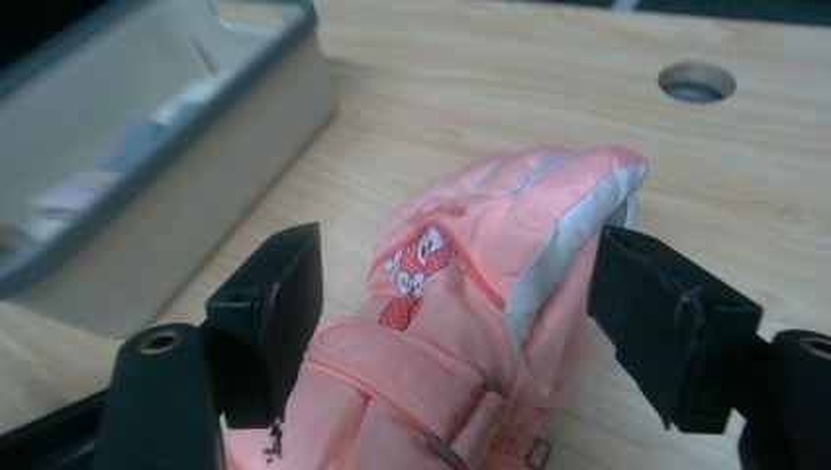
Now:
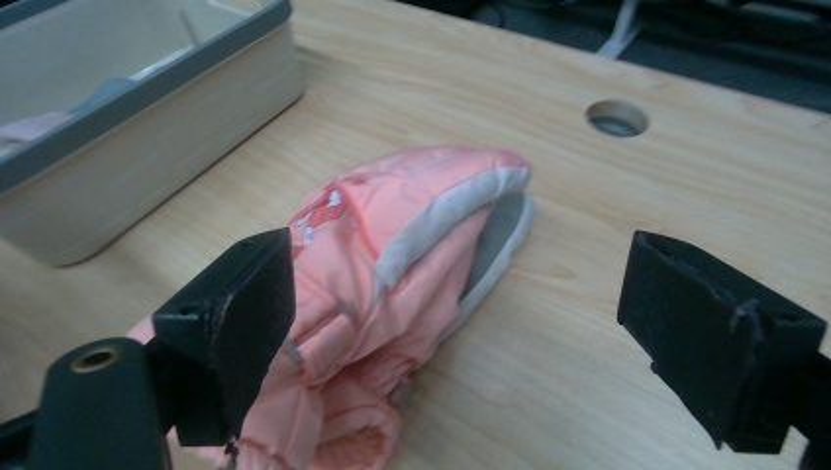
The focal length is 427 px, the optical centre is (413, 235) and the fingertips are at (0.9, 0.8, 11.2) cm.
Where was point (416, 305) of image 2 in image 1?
[559, 354]
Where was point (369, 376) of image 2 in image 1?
[506, 438]
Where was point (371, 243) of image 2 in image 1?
[491, 289]
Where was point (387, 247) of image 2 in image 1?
[513, 291]
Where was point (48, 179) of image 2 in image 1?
[98, 249]
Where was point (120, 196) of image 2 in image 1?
[172, 253]
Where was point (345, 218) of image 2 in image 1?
[453, 262]
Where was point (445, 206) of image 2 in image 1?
[571, 229]
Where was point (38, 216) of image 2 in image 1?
[96, 289]
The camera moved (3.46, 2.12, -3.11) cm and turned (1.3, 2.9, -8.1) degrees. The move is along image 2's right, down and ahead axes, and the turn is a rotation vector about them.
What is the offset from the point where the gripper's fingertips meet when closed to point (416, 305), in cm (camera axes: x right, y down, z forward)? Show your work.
Same point in image 1: (559, 354)
Lens distortion: small
With the camera's turn undone = (559, 354) rotated by (-1.3, -2.9, 8.1) degrees = (518, 380)
Disparity in x = 518 - 416 = 102 px
Pixels from centre = 518 - 413 = 105 px
Depth = (focal length * move right - pixels from centre * move ahead) / disparity = (427 * 3.46 - 105 * (-3.11)) / 102 = (1477.42 - (-326.55)) / 102 = 1803.97 / 102 = 17.7 cm
Right of the camera = (x - centre x) * depth / focal length = (416 - 413) * 17.7 / 427 = 0.1 cm
Down from the camera = (y - centre y) * depth / focal length = (305 - 235) * 17.7 / 427 = 2.9 cm
Offset = (right, down, depth) - fingertips = (0.1, 2.9, 17.7) - (0.9, 0.8, 11.2) = (-0.8, 2.1, 6.5) cm
Would closing now pinch that exact spot? no
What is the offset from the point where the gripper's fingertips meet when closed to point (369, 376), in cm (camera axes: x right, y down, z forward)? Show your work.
Same point in image 1: (506, 438)
Lens distortion: small
With the camera's turn undone = (506, 438) rotated by (-1.3, -2.9, 8.1) degrees = (454, 458)
Disparity in x = 454 - 369 = 85 px
Pixels from centre = 454 - 413 = 41 px
Depth = (focal length * move right - pixels from centre * move ahead) / disparity = (427 * 3.46 - 41 * (-3.11)) / 85 = (1477.42 - (-127.51)) / 85 = 1604.93 / 85 = 18.9 cm
Right of the camera = (x - centre x) * depth / focal length = (369 - 413) * 18.9 / 427 = -1.9 cm
Down from the camera = (y - centre y) * depth / focal length = (376 - 235) * 18.9 / 427 = 6.2 cm
Offset = (right, down, depth) - fingertips = (-1.9, 6.2, 18.9) - (0.9, 0.8, 11.2) = (-2.8, 5.4, 7.7) cm
Would closing now pinch that exact spot? no
